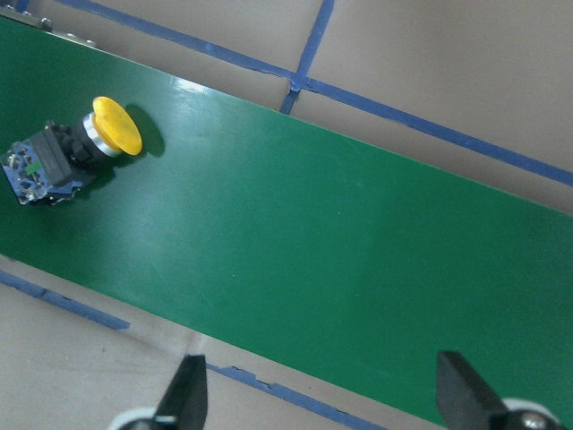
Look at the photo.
After rotating the image 360 degrees, is the yellow button at <114, 124> on the left or right of the green conveyor belt at <337, 257>?
=> left
Were this image turned on its side clockwise, would the green conveyor belt at <337, 257> be shown below or above the yellow button at <114, 124>?
=> below
